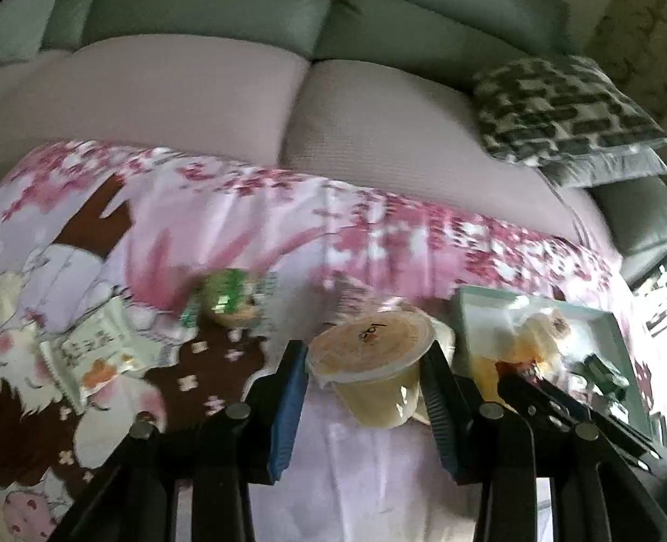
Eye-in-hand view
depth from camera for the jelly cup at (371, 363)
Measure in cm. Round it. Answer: approx. 10 centimeters
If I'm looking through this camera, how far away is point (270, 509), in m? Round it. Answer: approx. 0.19 meters
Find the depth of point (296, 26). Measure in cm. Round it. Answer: approx. 72 centimeters
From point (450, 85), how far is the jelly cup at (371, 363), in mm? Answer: approx. 953 millimeters
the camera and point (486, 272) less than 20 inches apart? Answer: yes
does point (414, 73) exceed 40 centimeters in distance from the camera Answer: yes
